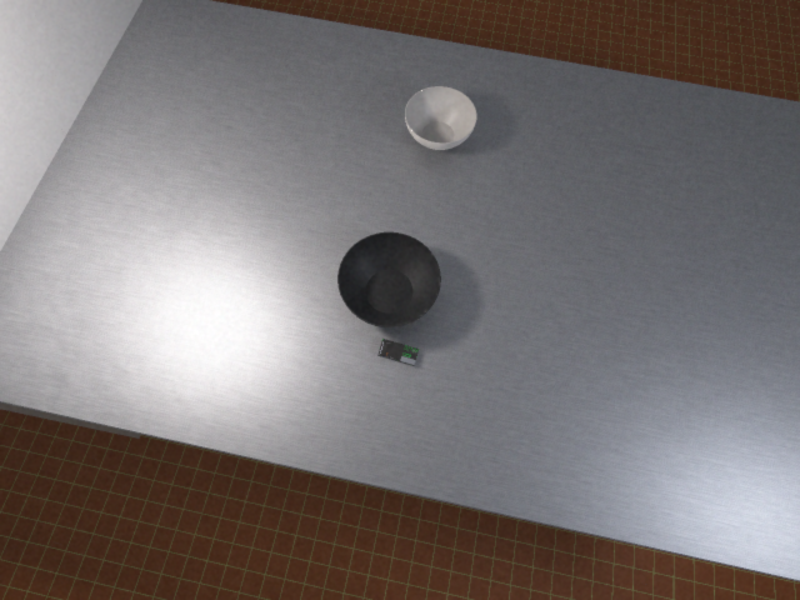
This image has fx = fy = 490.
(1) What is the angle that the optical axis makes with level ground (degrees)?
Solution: 69
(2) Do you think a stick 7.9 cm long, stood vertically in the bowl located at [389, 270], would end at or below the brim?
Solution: no
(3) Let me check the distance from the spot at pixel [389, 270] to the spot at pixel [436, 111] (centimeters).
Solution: 33.9
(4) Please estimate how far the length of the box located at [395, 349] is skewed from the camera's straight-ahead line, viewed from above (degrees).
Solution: 77
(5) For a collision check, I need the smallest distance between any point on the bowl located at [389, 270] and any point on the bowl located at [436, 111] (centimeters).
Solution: 18.8
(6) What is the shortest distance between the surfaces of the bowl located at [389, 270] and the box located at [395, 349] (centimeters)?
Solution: 2.5
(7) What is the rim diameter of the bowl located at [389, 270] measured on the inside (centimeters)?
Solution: 15.9
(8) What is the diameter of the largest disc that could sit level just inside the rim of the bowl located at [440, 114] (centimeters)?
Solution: 12.7
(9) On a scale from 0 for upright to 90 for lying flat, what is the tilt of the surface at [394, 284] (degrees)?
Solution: 90
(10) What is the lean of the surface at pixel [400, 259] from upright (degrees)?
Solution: 47
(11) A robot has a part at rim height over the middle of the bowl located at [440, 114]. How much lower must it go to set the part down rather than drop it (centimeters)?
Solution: 5.4
